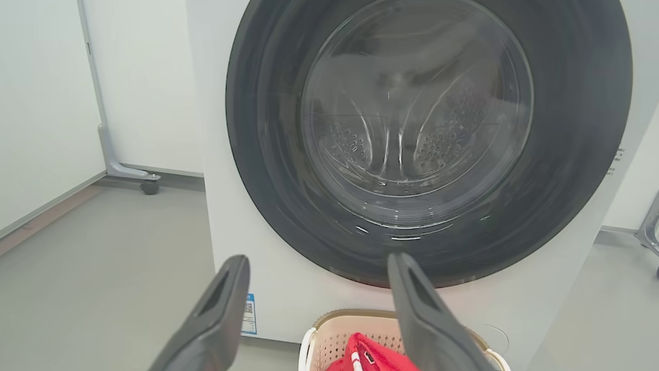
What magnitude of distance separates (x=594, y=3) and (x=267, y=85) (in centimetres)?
36.7

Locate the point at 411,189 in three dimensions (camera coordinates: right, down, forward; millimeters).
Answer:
(125, 8, 545)

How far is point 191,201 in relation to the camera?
1.08 meters

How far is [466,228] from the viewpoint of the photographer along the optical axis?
50.1cm

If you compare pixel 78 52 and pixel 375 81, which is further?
pixel 78 52

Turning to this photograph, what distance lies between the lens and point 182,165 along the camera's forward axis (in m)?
1.12

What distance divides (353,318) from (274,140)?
0.30 metres

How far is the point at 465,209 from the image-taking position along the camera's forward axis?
50.9 centimetres

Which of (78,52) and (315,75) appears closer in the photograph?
(315,75)

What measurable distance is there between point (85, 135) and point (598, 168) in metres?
1.21

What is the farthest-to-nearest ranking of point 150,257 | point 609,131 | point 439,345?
1. point 150,257
2. point 609,131
3. point 439,345

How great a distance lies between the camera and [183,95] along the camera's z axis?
1033 mm

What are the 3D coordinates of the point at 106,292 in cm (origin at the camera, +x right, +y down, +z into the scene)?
(-43.7, 20.9, 65.3)

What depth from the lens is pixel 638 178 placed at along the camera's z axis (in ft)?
3.38

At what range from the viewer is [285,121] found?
1.649 ft

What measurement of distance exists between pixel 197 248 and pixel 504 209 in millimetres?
684

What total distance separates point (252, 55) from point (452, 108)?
0.27m

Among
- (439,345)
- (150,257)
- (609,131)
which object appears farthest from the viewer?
(150,257)

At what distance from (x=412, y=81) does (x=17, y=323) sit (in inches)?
29.31

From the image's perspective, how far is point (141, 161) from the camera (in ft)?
3.73

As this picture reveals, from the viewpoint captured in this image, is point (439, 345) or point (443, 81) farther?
point (443, 81)

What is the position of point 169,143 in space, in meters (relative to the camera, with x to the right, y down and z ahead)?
(-0.494, -0.131, 1.097)

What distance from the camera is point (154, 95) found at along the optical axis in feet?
3.42
